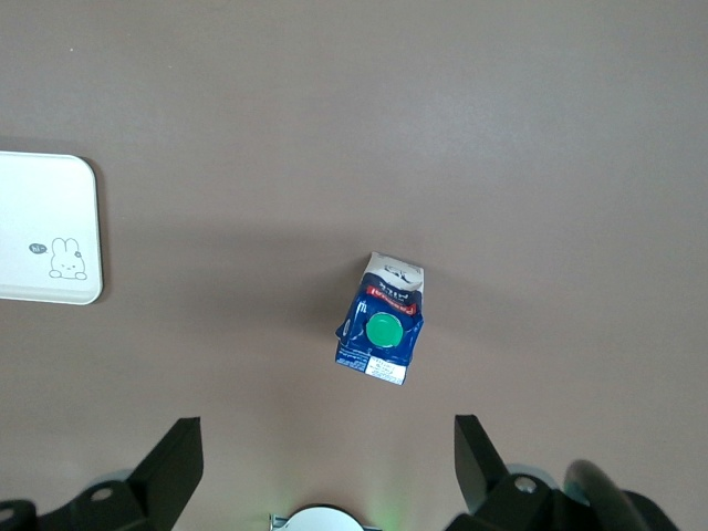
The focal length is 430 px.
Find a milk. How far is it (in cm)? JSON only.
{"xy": [381, 322], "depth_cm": 40.6}
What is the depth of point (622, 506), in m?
0.09
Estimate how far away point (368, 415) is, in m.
0.65
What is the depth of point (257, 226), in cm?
60.6
